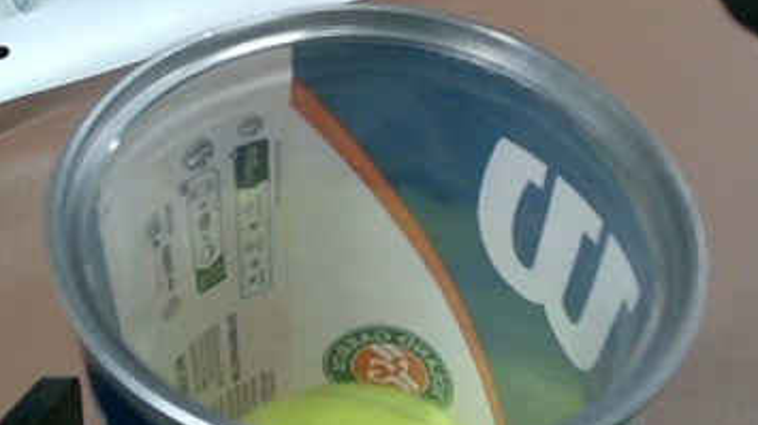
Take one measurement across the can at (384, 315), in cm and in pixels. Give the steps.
Actual span ≈ 8.2 cm
Edges: (69, 315), (699, 315)
Span in the image = 699 - 69 = 630 px
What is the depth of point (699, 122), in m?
0.46
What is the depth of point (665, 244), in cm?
12.2
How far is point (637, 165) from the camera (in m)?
0.13
